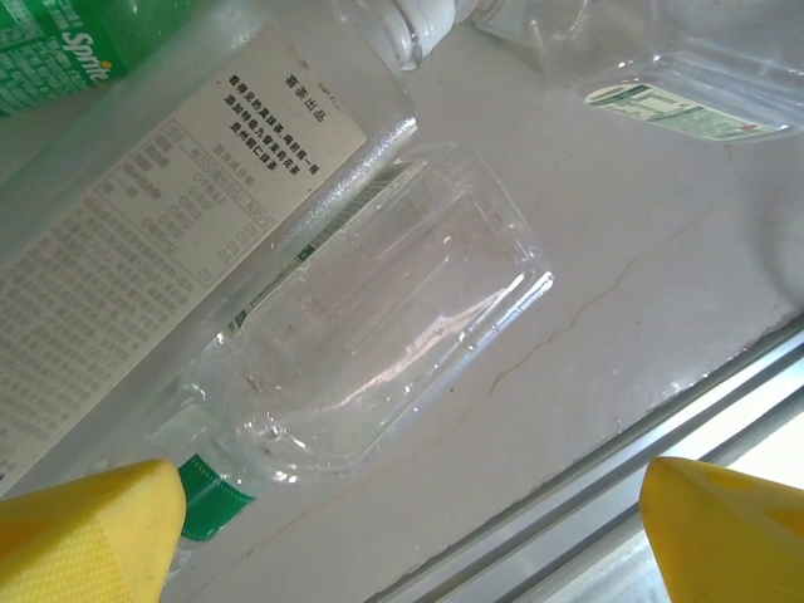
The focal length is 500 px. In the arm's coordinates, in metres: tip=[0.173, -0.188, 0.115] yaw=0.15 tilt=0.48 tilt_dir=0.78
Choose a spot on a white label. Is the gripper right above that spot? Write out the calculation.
White label: at (107, 282)
Going straight down, the gripper lands at: (335, 390)
Gap right in the image ≈ -0.052 m
Gap up in the image ≈ 0.037 m
Image right, in the arm's axes = (cos(yaw), sin(yaw)) = (cos(0.15), sin(0.15)) = (0.989, 0.149)
Image up, in the arm's axes = (-sin(yaw), cos(yaw)) = (-0.149, 0.989)
Move = gap right × image right + gap up × image up = -0.052 × (0.989, 0.149) + 0.037 × (-0.149, 0.989) = (-0.057, 0.029) m
New position = tip + move = (0.173, -0.188) + (-0.057, 0.029) = (0.116, -0.159) m
Length of the move = √((-0.057)² + 0.029²) = 0.064 m
Lined up (within 0.02 m)? 0.064 ≥ 0.02, so no
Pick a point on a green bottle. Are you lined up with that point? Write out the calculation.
Green bottle: at (63, 47)
Going straight down, the gripper lands at: (335, 390)
Gap right in the image ≈ -0.057 m
Gap up in the image ≈ 0.087 m
Image right, in the arm's axes = (cos(yaw), sin(yaw)) = (cos(0.15), sin(0.15)) = (0.989, 0.149)
Image up, in the arm's axes = (-sin(yaw), cos(yaw)) = (-0.149, 0.989)
Move = gap right × image right + gap up × image up = -0.057 × (0.989, 0.149) + 0.087 × (-0.149, 0.989) = (-0.069, 0.078) m
New position = tip + move = (0.173, -0.188) + (-0.069, 0.078) = (0.104, -0.110) m
Length of the move = √((-0.069)² + 0.078²) = 0.104 m
Lined up (within 0.02 m)? 0.104 ≥ 0.02, so no
